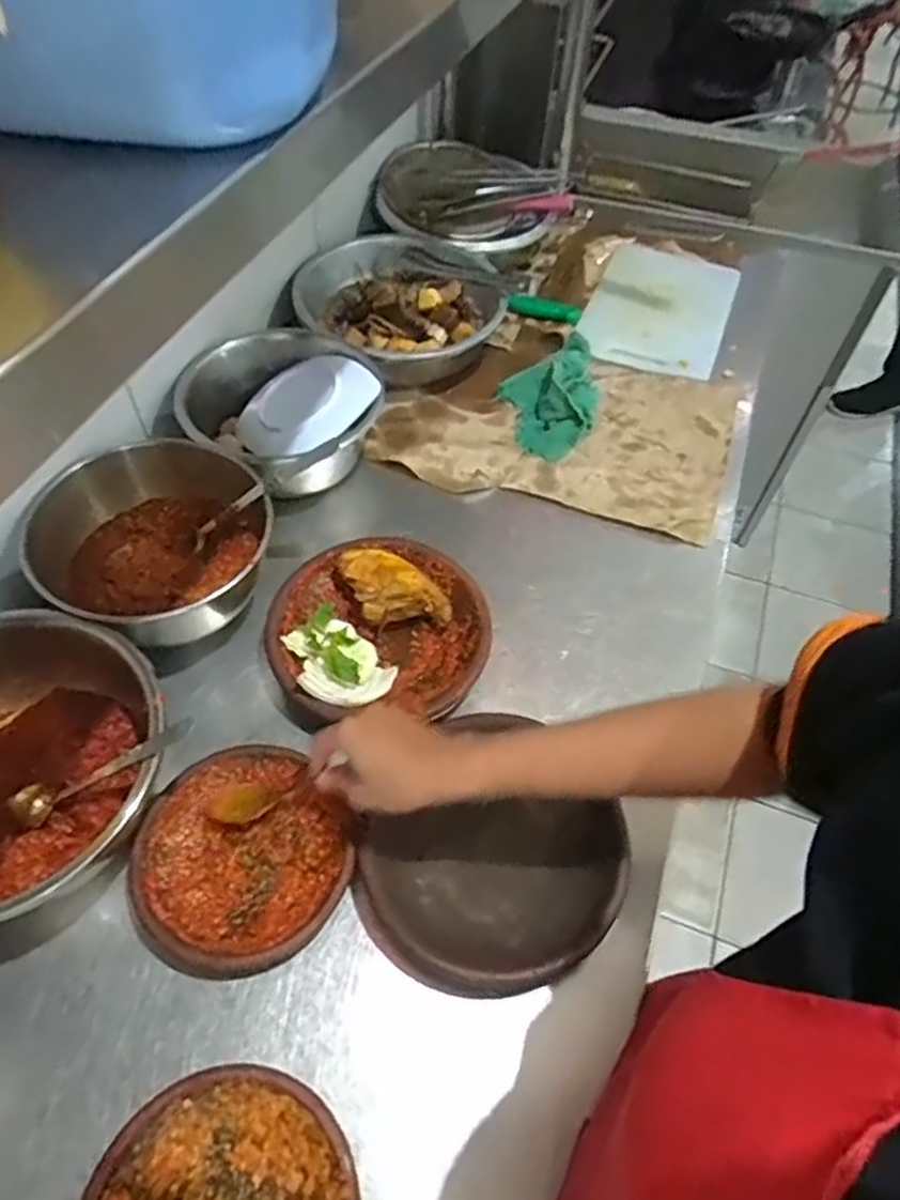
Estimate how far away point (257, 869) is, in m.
0.55
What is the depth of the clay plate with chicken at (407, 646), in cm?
68.3
